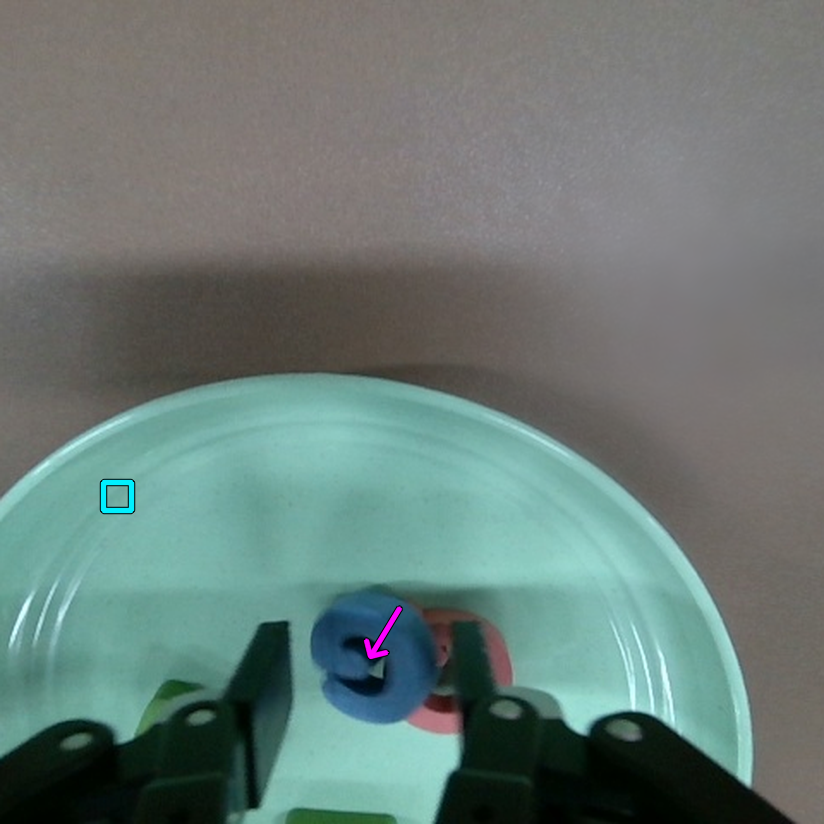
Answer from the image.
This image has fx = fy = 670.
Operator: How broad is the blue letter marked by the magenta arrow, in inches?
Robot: 1.1 inches.
